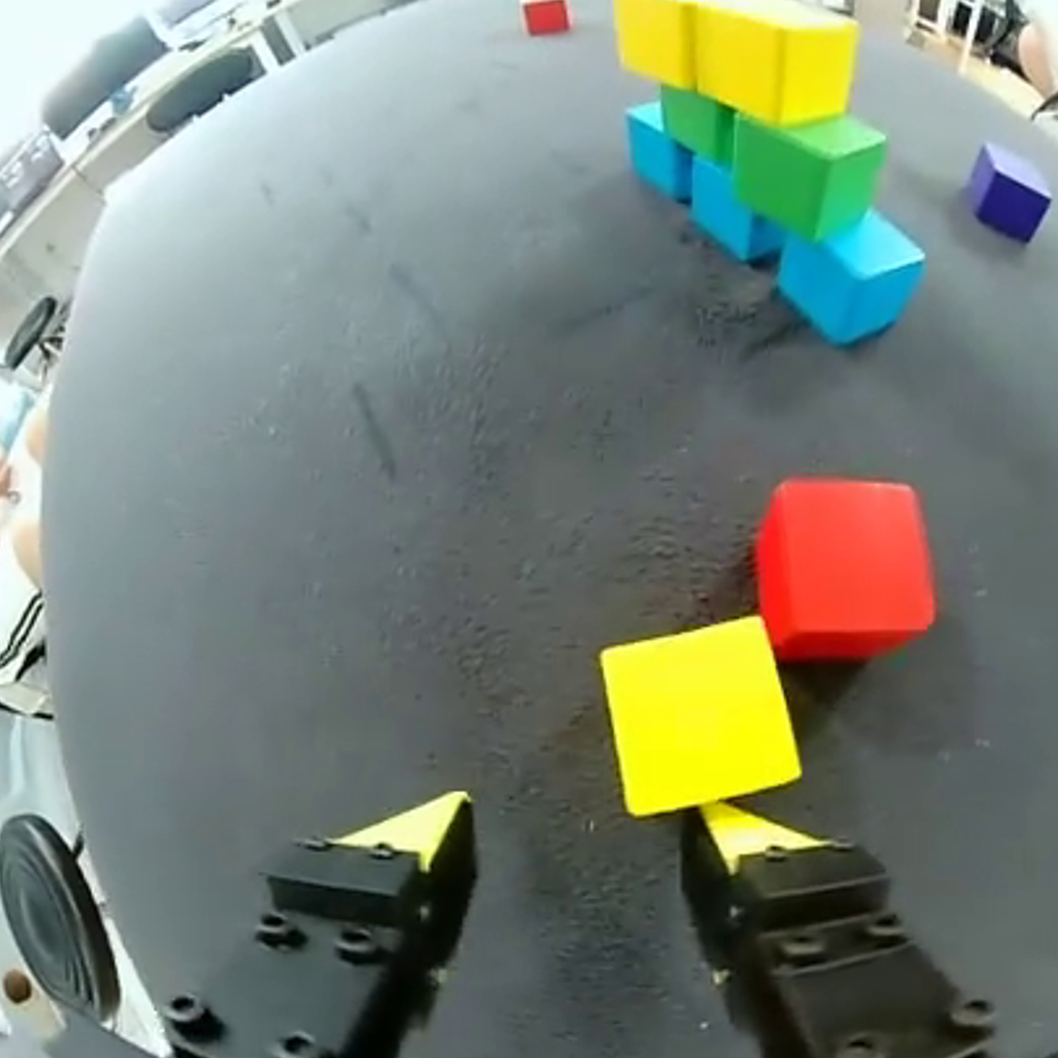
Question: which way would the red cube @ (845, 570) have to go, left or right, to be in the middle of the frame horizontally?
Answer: left

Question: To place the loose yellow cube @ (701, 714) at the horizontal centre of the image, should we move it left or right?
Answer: left

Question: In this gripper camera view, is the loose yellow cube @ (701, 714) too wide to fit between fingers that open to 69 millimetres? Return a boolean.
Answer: false

